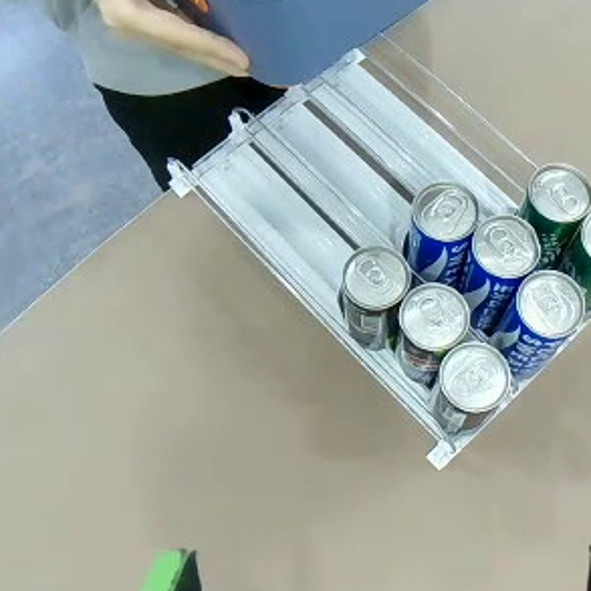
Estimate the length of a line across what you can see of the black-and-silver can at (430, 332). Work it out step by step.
True span ≈ 4.7 cm
Edge pixels: (399, 309), (451, 347)
Span in pixels = sqrt((451 - 399)^2 + (347 - 309)^2) = 64 px
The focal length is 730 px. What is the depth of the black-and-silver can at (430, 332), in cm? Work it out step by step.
Distance = focal length * true span / span in pixels = 730 * 4.7 / 64 = 53.6 cm
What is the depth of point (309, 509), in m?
0.609
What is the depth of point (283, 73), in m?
0.447
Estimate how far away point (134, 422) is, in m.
0.624
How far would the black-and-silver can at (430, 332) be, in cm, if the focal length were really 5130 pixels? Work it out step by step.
Distance = focal length * true span / span in pixels = 5130 * 4.7 / 64 = 376.7 cm
